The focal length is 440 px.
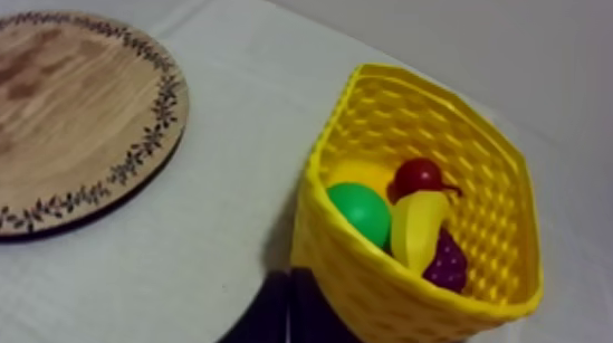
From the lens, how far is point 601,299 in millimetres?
409

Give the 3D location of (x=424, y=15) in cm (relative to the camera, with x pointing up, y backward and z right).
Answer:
(22.4, -57.5, 16.8)

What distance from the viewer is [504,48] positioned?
0.571 m

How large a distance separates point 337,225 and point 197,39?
346 millimetres

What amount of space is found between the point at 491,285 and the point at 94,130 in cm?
34.0

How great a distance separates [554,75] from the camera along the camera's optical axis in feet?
1.874

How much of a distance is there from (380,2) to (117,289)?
0.508 m

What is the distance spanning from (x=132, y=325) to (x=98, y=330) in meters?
0.022

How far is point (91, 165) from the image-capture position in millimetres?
302

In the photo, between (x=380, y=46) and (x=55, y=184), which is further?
(x=380, y=46)

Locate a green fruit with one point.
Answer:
(362,210)

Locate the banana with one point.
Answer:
(418, 228)

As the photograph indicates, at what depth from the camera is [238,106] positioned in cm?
41.7

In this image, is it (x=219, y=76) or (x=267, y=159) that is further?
(x=219, y=76)

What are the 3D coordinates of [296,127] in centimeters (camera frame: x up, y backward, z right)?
(4.3, -42.4, -1.0)

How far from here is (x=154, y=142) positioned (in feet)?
1.093

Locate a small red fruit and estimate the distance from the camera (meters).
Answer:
(418, 174), 0.370 meters

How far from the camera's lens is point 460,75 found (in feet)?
2.002

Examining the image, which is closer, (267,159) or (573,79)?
(267,159)

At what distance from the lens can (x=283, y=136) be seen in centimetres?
40.8

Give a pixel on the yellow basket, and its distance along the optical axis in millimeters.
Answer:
[399, 302], 221 millimeters
